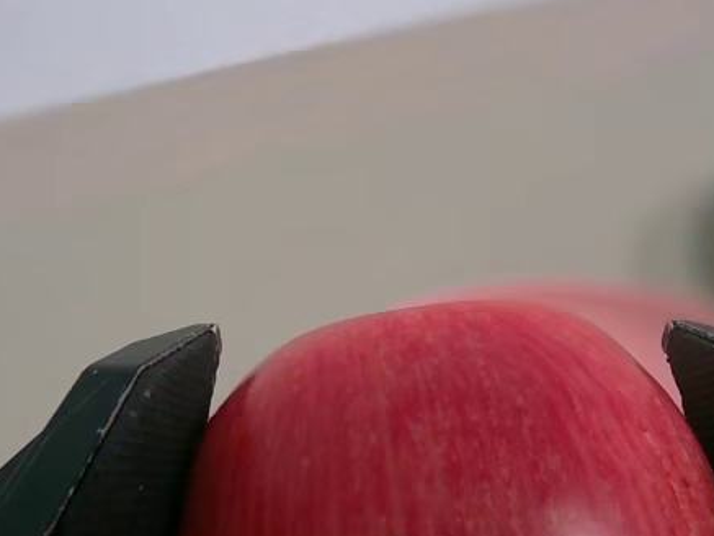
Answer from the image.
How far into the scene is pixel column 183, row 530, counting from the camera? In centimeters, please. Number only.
7.9
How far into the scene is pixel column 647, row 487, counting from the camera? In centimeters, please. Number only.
6.7
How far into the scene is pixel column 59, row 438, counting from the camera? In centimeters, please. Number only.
6.6
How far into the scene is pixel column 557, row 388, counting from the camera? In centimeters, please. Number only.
7.4
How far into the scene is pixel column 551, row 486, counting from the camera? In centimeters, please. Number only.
6.5
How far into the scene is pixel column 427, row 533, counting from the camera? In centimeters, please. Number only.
6.3
